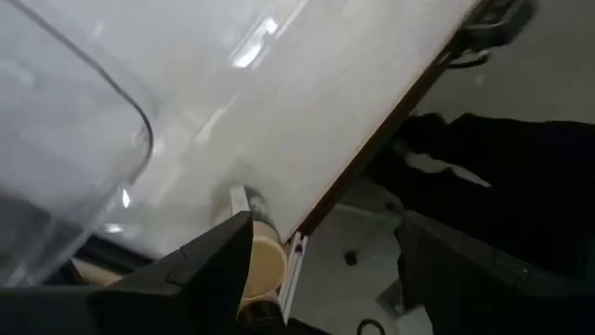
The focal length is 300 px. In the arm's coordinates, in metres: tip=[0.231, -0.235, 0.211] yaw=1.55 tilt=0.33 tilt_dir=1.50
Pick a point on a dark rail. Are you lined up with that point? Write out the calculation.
Dark rail: pixel (361, 160)
Where the gripper would land: (241, 116)
Gap right in the picture ≈ 0.139 m
Gap up in the picture ≈ -0.061 m
Picture right, in the arm's axes = (cos(yaw), sin(yaw)) = (cos(1.55), sin(1.55)) = (0.021, 1.000)
Picture up, in the arm's axes = (-sin(yaw), cos(yaw)) = (-1.000, 0.021)
Move = gap right × picture right + gap up × picture up = 0.139 × (0.021, 1.000) + (-0.061) × (-1.000, 0.021) = (0.064, 0.138) m
Goal = tip + move = (0.231, -0.235) + (0.064, 0.138) = (0.295, -0.097) m
Length of the move = √(0.064² + 0.138²) = 0.152 m
Lined up (within 0.02 m)? 0.152 ≥ 0.02, so no
